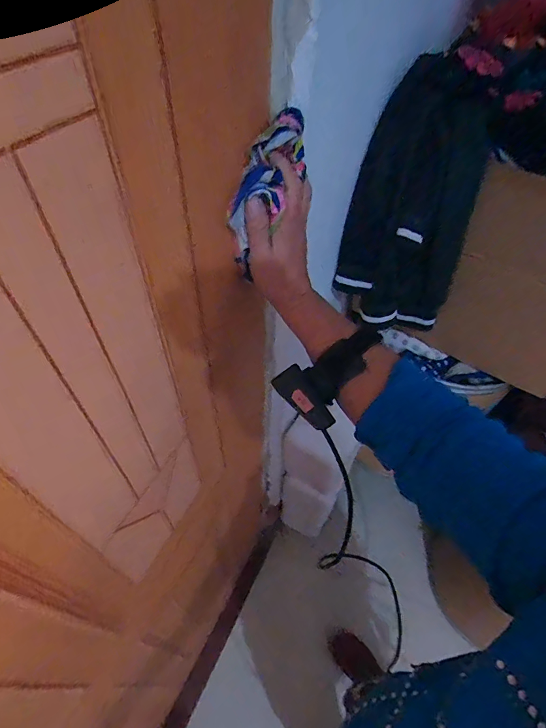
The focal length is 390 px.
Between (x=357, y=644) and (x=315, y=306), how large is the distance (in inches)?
43.90

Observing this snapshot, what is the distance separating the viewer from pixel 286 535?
4.021 feet

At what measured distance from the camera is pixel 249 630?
1.13 meters

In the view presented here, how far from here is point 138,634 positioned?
0.56 metres

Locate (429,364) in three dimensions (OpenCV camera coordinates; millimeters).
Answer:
(342, 2, 861)

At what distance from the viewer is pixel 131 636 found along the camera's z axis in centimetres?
52.8

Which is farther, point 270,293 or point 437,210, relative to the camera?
point 437,210

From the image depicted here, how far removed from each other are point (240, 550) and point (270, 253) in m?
1.08

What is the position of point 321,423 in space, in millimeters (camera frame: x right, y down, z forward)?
(47, 58, 384)

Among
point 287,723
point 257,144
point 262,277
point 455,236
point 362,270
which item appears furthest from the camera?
point 287,723

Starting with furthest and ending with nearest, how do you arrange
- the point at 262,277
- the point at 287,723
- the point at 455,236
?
the point at 287,723 > the point at 455,236 > the point at 262,277

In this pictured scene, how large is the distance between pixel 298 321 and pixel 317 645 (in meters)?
1.15

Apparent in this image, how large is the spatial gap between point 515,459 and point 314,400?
0.17 meters

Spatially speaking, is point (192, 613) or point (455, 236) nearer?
point (455, 236)

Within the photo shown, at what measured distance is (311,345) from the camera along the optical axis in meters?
0.39

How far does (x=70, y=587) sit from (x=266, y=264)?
32.3 centimetres

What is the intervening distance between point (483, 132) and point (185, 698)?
1.40 metres

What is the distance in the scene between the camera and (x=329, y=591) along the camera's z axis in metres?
1.19

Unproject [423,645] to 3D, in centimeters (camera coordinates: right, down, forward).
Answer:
(42.3, 79.0, 110.8)

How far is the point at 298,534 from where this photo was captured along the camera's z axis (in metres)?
1.22

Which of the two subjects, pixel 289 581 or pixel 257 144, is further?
pixel 289 581

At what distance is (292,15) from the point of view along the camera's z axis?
0.31 meters

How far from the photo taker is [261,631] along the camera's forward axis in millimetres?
1132
